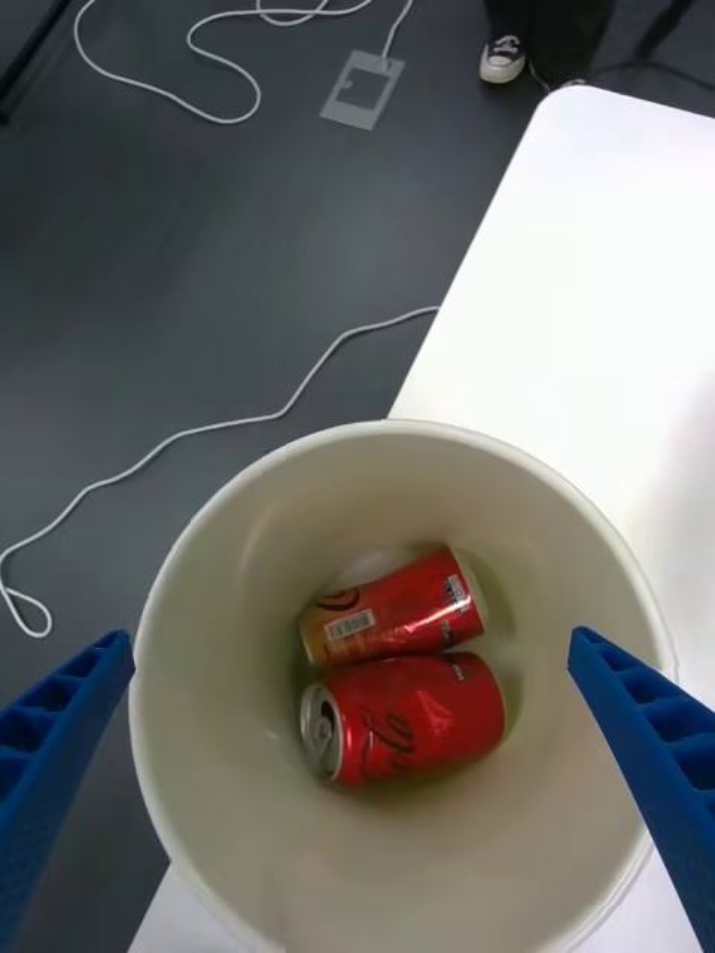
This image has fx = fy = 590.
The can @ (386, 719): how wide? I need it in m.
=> Around 0.063 metres across.
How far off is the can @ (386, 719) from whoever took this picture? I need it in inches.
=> Maybe 12.6 inches.
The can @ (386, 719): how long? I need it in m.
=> Around 0.119 metres long.
